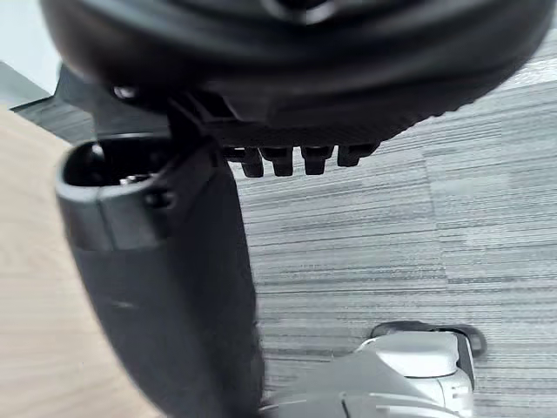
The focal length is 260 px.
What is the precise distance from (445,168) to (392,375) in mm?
556

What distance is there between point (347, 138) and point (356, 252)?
548 millimetres

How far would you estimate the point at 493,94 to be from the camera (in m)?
0.610

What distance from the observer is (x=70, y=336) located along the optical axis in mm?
387

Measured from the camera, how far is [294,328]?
1.890ft

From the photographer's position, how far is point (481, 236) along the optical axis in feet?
1.729

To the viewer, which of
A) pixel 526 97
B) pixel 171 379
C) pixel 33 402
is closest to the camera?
pixel 171 379

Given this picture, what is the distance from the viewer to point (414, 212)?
57.9 cm

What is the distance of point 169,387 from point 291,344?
0.560m

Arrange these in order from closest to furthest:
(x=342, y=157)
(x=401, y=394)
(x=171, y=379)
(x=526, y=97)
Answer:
(x=171, y=379) < (x=342, y=157) < (x=401, y=394) < (x=526, y=97)

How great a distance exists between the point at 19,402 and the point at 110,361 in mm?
136

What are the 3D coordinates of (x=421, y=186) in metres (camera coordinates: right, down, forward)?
(0.309, -0.059, 0.592)

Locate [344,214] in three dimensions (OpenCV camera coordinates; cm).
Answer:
(14.2, 0.4, 62.4)

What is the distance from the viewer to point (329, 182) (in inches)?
26.02

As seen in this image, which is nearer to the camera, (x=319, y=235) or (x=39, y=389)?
(x=39, y=389)

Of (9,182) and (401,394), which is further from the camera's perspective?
(9,182)

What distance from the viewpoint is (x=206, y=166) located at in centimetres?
5.6

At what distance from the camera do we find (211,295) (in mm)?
59

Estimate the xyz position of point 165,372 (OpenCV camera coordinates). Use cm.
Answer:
(-2.8, 3.7, 6.2)

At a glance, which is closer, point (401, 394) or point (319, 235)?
point (401, 394)

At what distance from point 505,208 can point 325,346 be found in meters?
0.460

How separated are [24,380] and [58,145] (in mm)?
328

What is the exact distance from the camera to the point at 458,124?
24.15 inches
